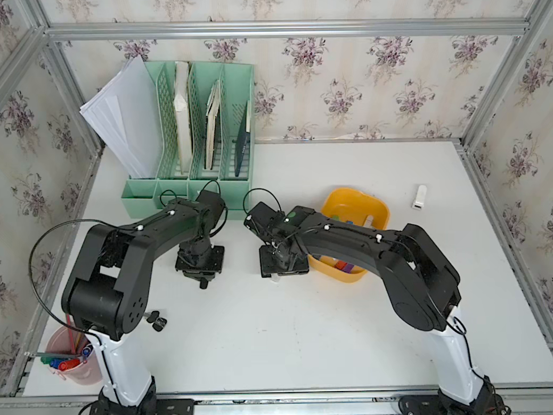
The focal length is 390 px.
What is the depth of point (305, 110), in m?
1.19
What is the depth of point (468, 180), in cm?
115.2
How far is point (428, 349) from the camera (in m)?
0.62
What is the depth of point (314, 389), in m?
0.80
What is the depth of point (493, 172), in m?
1.17
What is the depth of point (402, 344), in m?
0.84
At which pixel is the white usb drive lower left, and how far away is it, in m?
(197, 323), 0.898 m
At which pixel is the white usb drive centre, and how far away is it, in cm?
(264, 287), 92.4 cm
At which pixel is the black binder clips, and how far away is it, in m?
(159, 325), 0.857 m
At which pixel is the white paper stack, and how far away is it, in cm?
(127, 114), 96.5 cm
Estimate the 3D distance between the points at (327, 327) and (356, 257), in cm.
34.3
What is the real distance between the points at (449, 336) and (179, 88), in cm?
77.7
